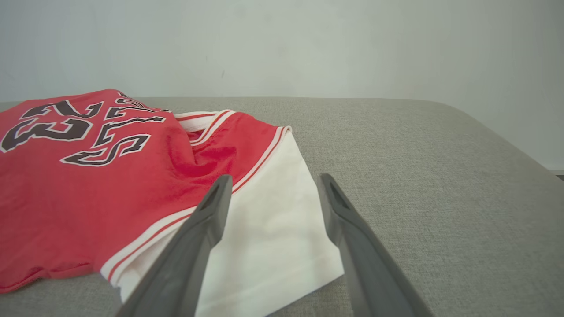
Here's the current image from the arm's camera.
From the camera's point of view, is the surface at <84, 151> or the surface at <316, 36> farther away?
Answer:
The surface at <316, 36>.
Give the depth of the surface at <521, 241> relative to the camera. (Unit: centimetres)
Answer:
15.7 centimetres.
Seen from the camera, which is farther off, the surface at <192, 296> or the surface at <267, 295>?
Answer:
The surface at <267, 295>.
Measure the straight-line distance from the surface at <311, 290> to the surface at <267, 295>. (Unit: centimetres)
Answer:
2.7 centimetres.
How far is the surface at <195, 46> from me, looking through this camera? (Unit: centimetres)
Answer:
49.5 centimetres.
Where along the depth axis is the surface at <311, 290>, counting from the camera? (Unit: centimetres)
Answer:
13.1 centimetres.
